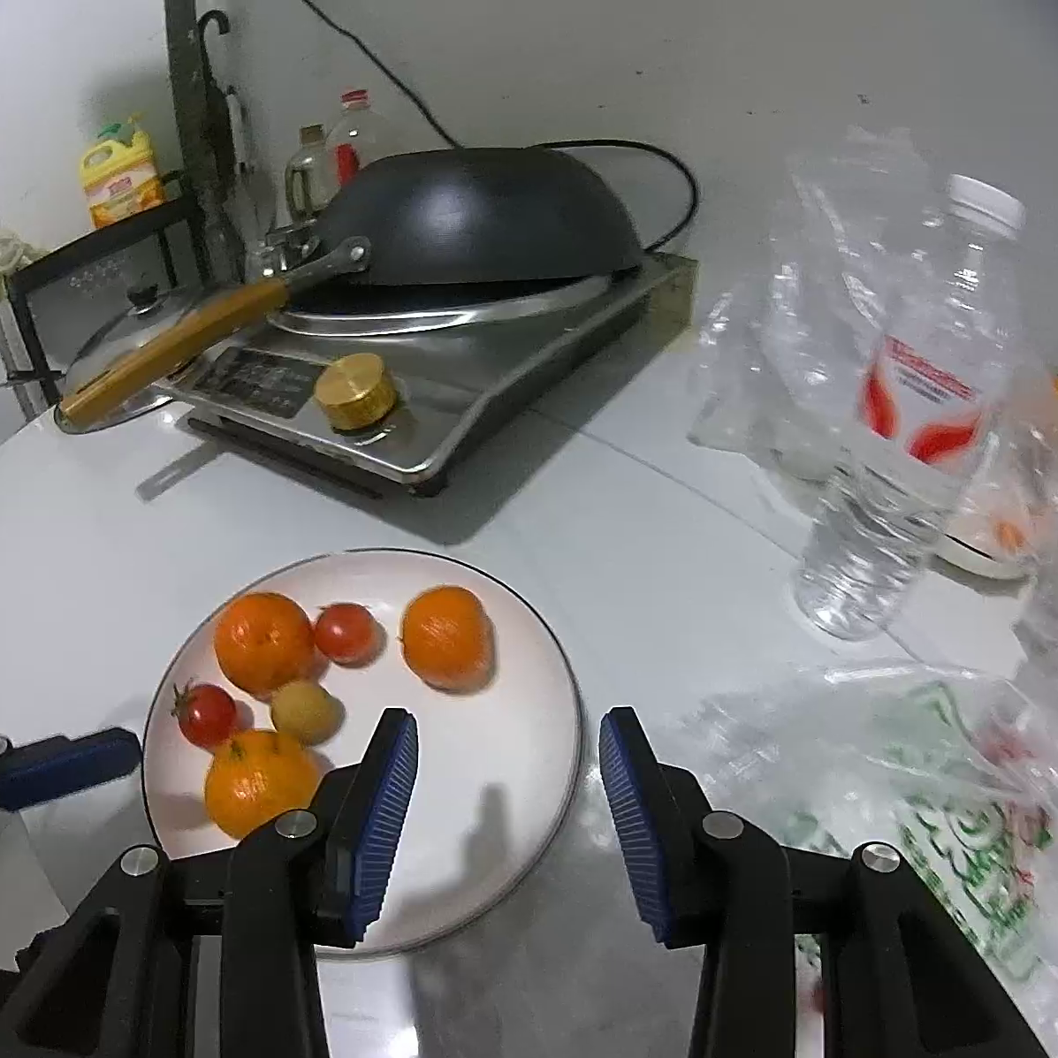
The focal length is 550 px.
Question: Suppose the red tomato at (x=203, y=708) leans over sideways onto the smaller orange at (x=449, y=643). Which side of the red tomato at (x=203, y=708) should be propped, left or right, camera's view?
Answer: Right

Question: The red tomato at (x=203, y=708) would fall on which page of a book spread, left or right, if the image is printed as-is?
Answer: Left

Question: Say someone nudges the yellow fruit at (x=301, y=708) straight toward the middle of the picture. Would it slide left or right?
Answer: Right

